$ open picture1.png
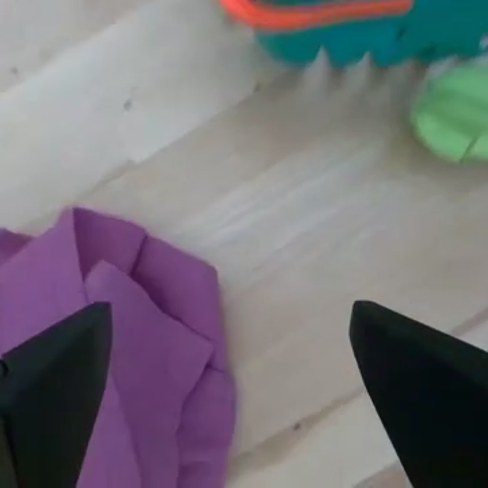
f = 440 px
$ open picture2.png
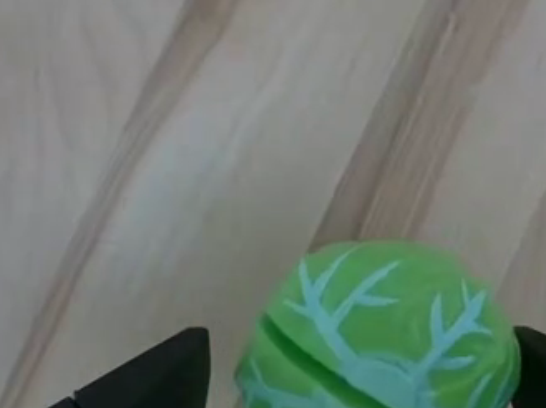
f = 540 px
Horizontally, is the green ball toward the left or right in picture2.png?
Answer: right
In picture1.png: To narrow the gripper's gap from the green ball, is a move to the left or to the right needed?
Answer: right
